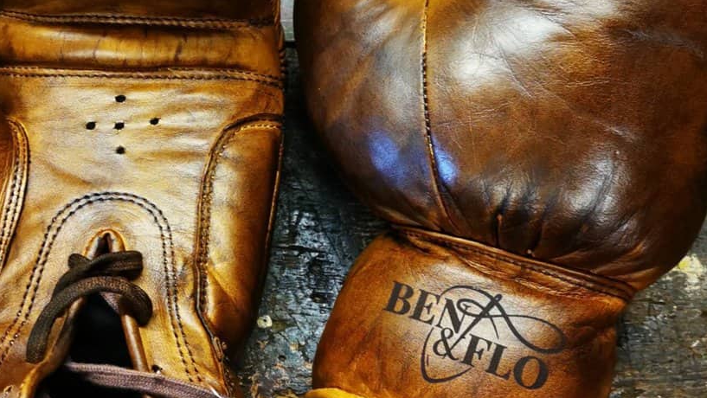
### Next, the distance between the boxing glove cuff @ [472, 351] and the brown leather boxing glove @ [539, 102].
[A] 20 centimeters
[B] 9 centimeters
B

